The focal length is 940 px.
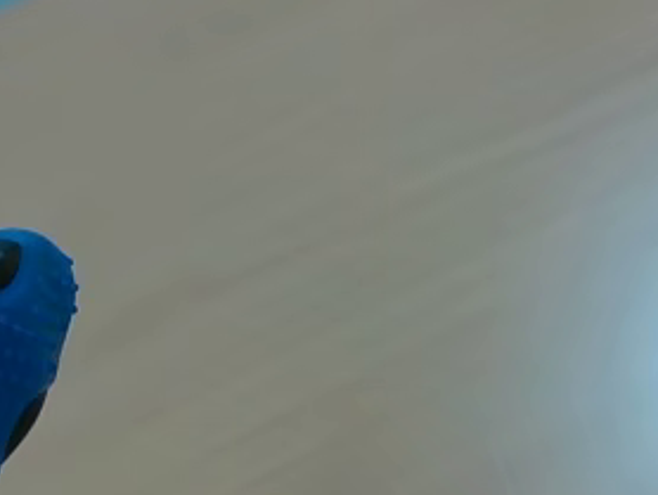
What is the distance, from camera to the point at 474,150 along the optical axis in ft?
1.217

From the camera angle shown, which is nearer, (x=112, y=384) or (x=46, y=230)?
(x=112, y=384)

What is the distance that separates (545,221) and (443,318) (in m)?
0.054

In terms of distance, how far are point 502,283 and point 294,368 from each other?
0.261ft

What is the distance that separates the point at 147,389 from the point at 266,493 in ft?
0.215

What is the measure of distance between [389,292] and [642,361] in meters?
0.091

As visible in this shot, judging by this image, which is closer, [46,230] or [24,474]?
[24,474]

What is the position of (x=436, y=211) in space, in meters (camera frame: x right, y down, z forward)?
(0.041, -0.014, 0.356)

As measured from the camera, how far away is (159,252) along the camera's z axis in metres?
0.382

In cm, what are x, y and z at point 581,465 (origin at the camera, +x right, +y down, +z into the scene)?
(7.7, 6.6, 28.2)

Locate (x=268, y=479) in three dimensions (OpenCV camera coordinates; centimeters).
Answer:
(-2.0, 7.6, 30.7)

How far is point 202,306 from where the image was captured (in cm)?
35.9

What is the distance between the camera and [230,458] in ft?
1.036

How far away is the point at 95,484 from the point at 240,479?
2.09 inches

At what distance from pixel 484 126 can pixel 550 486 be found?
6.08 inches

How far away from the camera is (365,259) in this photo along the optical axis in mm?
351

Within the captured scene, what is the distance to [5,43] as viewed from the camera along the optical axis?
506 mm

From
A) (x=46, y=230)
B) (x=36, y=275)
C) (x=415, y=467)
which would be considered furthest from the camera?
(x=46, y=230)

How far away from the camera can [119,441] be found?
33.2 centimetres

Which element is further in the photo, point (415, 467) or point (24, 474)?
point (24, 474)

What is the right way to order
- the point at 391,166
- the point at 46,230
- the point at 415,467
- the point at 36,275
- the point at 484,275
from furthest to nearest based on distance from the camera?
the point at 46,230 → the point at 391,166 → the point at 484,275 → the point at 415,467 → the point at 36,275

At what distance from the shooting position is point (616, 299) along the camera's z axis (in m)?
0.313

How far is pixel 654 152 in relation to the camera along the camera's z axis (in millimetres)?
346
